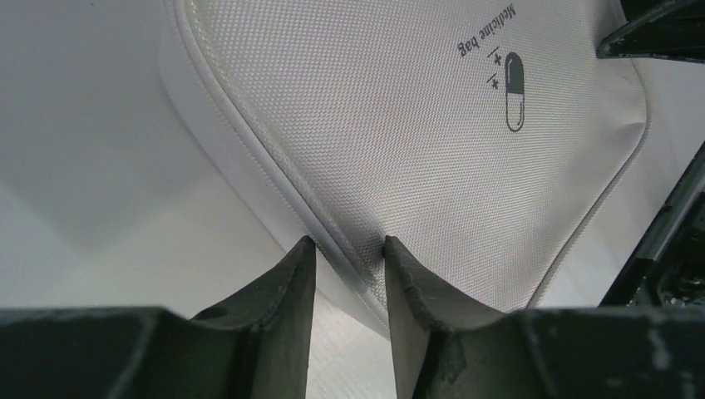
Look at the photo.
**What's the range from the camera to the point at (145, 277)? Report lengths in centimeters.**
Somewhere near 18.6 centimeters.

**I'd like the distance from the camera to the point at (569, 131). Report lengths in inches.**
Roughly 8.4 inches.

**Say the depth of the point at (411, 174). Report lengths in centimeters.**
Roughly 15.5 centimeters.

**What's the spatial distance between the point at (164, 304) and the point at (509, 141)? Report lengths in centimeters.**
20.2 centimeters or so.

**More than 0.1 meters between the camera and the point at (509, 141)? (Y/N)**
Y.

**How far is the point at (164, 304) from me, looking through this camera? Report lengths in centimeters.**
Looks like 19.0 centimeters.

